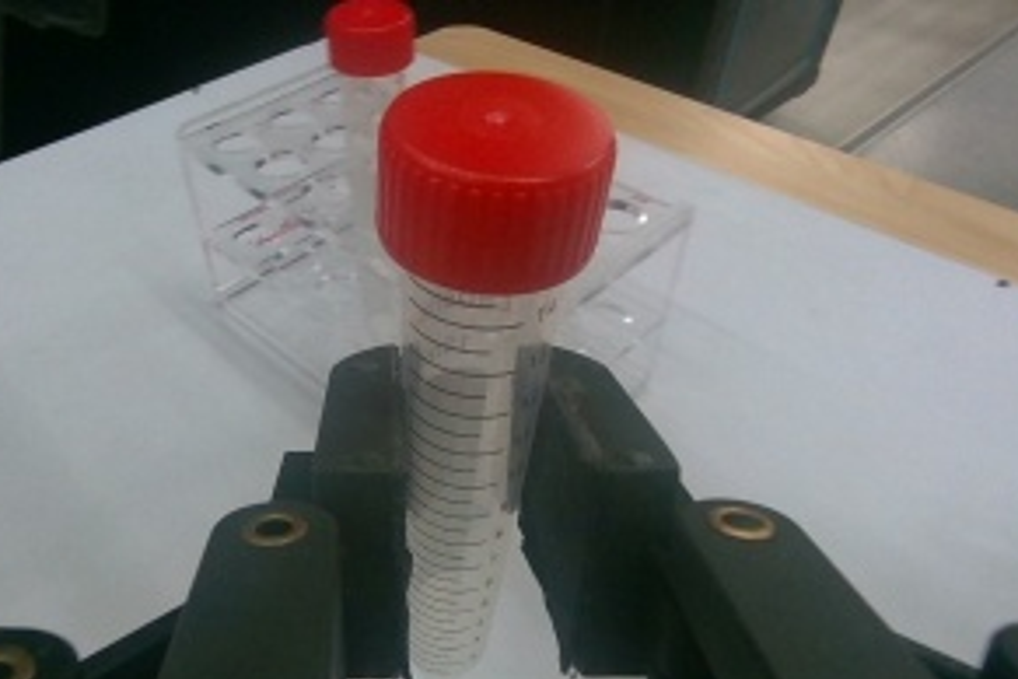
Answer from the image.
> What would you say the width of the red cap at (495, 141) is? (in cm)
1.9
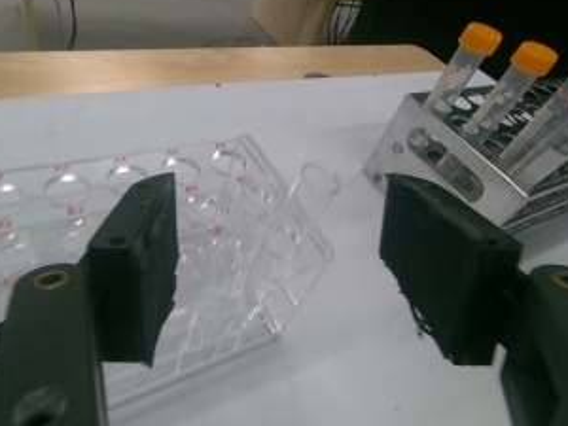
> What would you say the width of the cap at (479, 38) is? (in cm)
2.1
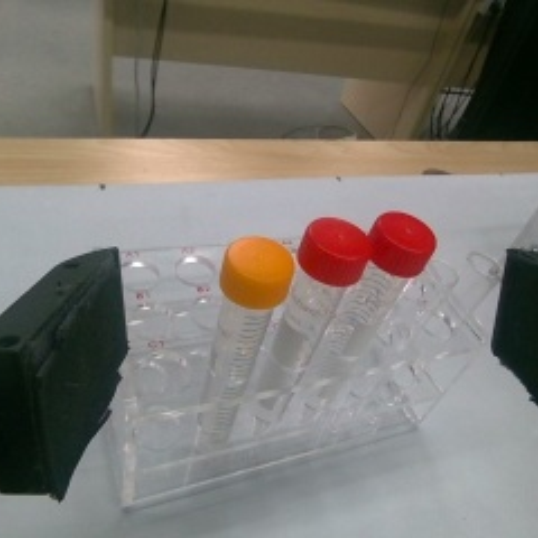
> What would you say the width of the orange cap at (258, 258) is? (in cm)
2.0
